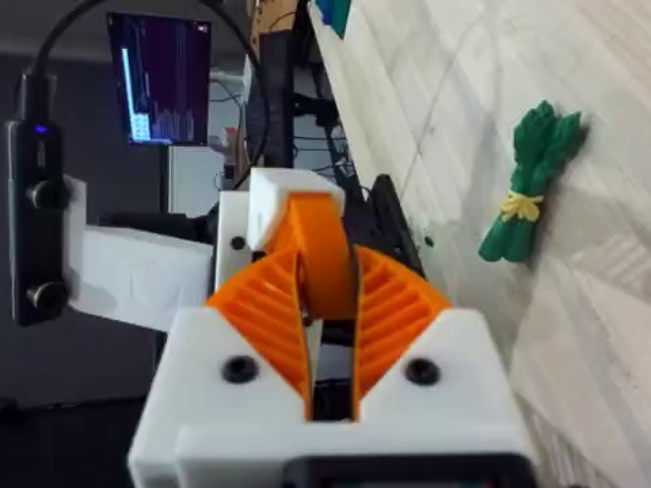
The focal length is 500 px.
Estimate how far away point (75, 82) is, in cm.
240.0
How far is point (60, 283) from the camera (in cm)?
30.1
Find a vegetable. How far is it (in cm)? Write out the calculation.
Position in the image: (530, 182)
Endpoints: (491, 260), (558, 113)
Size in pixels = sqrt((558 - 491)^2 + (260 - 113)^2) = 162 px
Real size ≈ 9.7 cm
Distance = focal length * real size / size in pixels = 500 * 9.7 / 162 = 29.9 cm
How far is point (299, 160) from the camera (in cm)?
243.0
